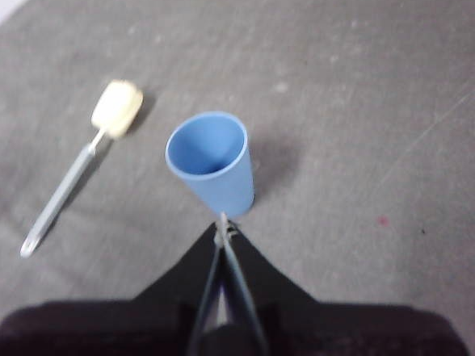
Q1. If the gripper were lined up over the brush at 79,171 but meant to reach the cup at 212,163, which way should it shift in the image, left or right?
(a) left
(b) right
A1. (b)

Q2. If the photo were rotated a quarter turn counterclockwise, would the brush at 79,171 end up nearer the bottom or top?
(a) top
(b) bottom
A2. (b)

